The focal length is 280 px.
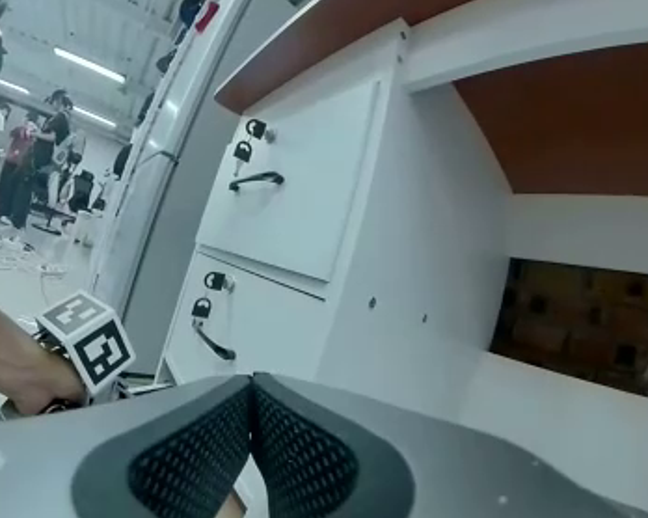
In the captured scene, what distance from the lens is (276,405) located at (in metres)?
0.094

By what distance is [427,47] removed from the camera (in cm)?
18.5

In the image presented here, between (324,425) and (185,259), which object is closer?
(324,425)

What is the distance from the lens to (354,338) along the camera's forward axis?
0.200m

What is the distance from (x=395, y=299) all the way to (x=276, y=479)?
159 millimetres

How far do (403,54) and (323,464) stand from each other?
0.263 meters

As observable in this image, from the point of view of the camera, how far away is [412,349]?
0.820ft

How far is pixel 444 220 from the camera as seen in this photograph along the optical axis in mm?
258

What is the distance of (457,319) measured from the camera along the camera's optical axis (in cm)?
30.0

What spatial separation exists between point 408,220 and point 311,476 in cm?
18.7

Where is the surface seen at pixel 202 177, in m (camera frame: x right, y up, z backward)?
(-0.345, 0.236, -0.736)

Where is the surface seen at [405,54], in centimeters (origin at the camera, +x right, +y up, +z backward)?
(7.2, 16.1, -19.9)

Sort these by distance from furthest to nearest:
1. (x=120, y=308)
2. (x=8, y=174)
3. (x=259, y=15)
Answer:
1. (x=8, y=174)
2. (x=259, y=15)
3. (x=120, y=308)

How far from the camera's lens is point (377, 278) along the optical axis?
0.676ft

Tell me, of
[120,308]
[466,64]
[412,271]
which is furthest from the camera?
[120,308]

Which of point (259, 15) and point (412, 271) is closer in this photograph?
point (412, 271)

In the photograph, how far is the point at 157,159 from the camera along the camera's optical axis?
0.667 m

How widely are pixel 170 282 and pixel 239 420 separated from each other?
736 mm

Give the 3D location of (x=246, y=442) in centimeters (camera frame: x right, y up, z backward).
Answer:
(-2.7, -7.3, -9.8)

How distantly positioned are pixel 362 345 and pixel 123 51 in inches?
187.65

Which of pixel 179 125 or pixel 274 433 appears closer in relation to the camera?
pixel 274 433

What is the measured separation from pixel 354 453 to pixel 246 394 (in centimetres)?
4.8

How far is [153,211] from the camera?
2.149 feet
